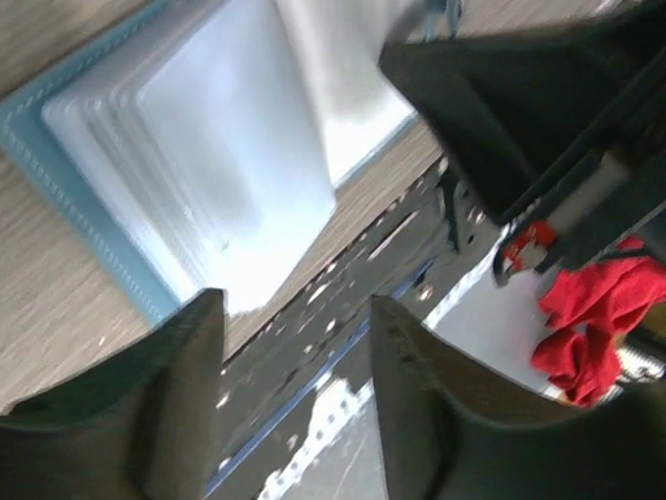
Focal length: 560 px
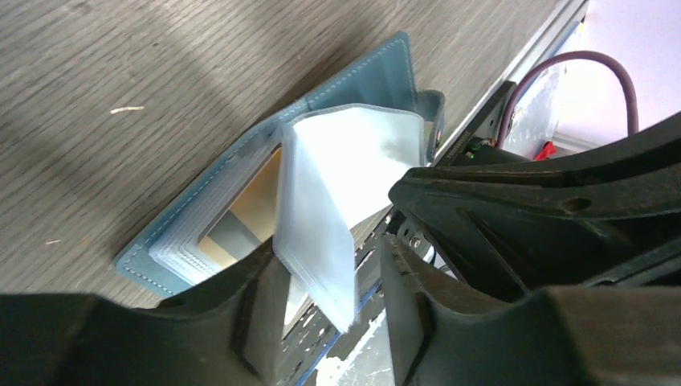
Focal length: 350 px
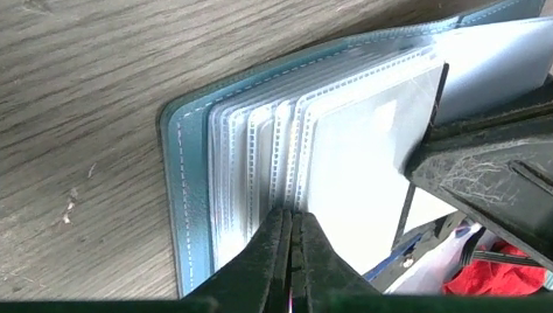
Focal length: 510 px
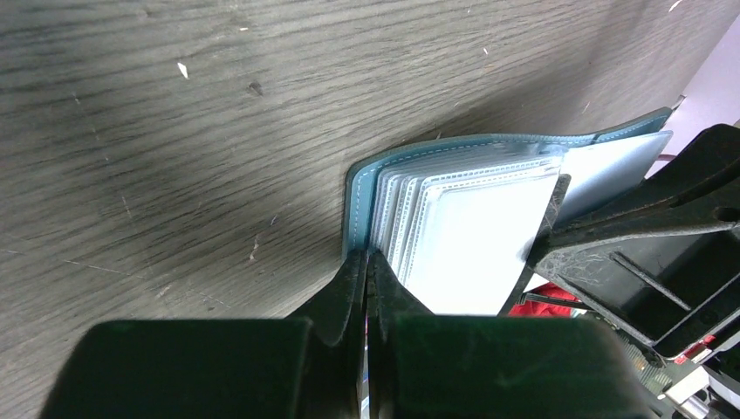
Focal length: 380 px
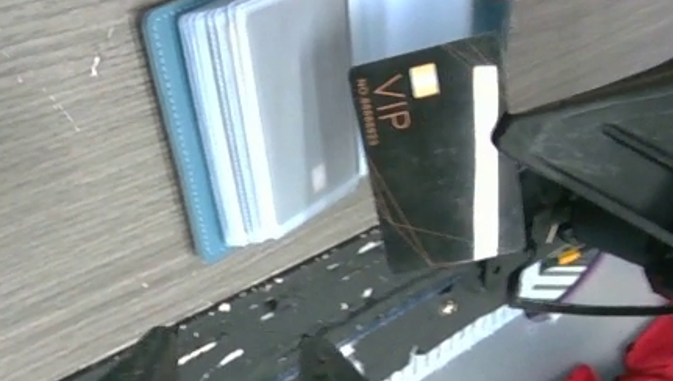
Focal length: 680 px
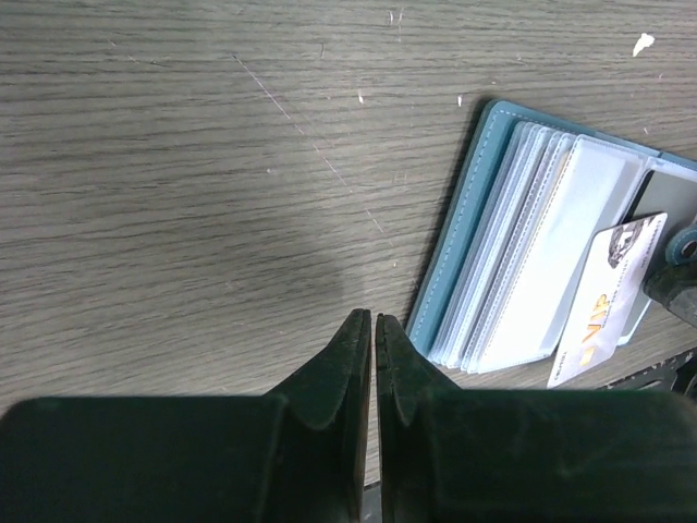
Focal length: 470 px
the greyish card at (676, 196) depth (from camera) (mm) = 203
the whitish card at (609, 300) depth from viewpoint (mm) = 211
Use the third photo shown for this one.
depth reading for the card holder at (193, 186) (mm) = 134
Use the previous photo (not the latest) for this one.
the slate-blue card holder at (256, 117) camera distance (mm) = 249
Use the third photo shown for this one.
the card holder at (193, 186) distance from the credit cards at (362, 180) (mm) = 54
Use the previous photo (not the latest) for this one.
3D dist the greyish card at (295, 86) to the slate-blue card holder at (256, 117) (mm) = 21
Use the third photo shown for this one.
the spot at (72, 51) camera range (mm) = 92
